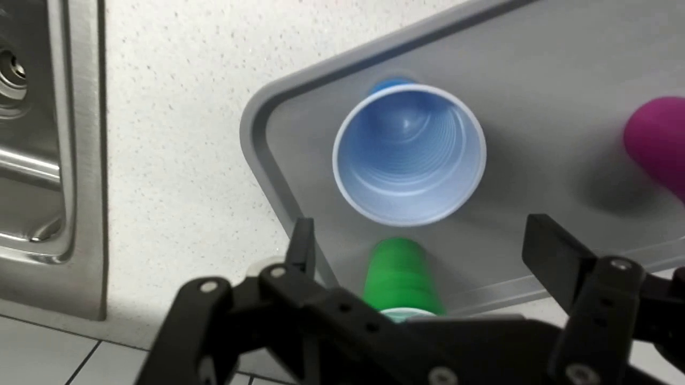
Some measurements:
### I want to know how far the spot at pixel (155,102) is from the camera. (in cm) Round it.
The spot at pixel (155,102) sits about 36 cm away.

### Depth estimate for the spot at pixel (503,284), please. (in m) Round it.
Maybe 0.42 m.

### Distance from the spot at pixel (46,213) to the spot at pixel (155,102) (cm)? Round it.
It comes to 25 cm.

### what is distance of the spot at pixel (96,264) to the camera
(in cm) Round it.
About 45 cm.

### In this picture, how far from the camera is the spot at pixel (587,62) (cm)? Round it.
The depth is 32 cm.

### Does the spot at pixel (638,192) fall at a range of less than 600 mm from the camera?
yes

